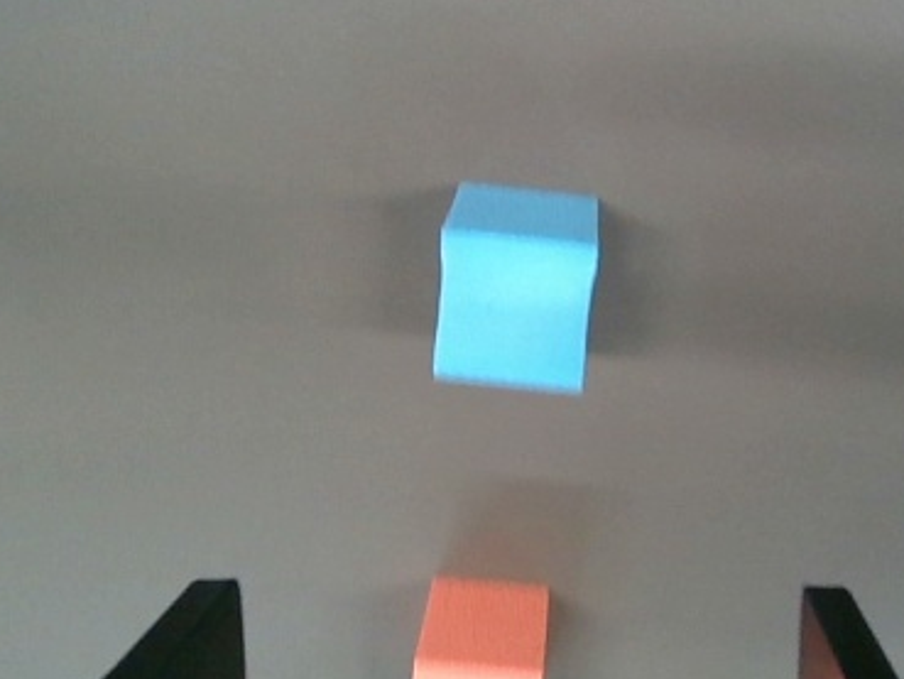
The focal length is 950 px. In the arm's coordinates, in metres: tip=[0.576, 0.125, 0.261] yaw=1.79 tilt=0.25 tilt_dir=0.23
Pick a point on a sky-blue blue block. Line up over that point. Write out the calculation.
Sky-blue blue block: pixel (520, 246)
Spot straight below the gripper: (560, 181)
Offset right in the picture ≈ -0.014 m
Offset up in the picture ≈ -0.008 m
Picture right, in the arm's axes = (cos(yaw), sin(yaw)) = (cos(1.79), sin(1.79)) = (-0.217, 0.976)
Picture up, in the arm's axes = (-sin(yaw), cos(yaw)) = (-0.976, -0.217)
Move = offset right * picture right + offset up * picture up = -0.014 * (-0.217, 0.976) + (-0.008) * (-0.976, -0.217) = (0.011, -0.012) m
Target = tip + move = (0.576, 0.125) + (0.011, -0.012) = (0.587, 0.113) m
Length of the move = sqrt(0.011^2 + (-0.012)^2) = 0.016 m
Lined up already (within 0.02 m)? 0.016 < 0.02, so yes
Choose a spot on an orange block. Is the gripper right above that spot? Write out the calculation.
Orange block: pixel (481, 638)
Spot straight below the gripper: (560, 181)
Offset right in the picture ≈ -0.041 m
Offset up in the picture ≈ -0.217 m
Picture right, in the arm's axes = (cos(yaw), sin(yaw)) = (cos(1.79), sin(1.79)) = (-0.217, 0.976)
Picture up, in the arm's axes = (-sin(yaw), cos(yaw)) = (-0.976, -0.217)
Move = offset right * picture right + offset up * picture up = -0.041 * (-0.217, 0.976) + (-0.217) * (-0.976, -0.217) = (0.221, 0.007) m
Target = tip + move = (0.576, 0.125) + (0.221, 0.007) = (0.797, 0.132) m
Length of the move = sqrt(0.221^2 + 0.007^2) = 0.221 m
Lined up (within 0.02 m)? 0.221 >= 0.02, so no
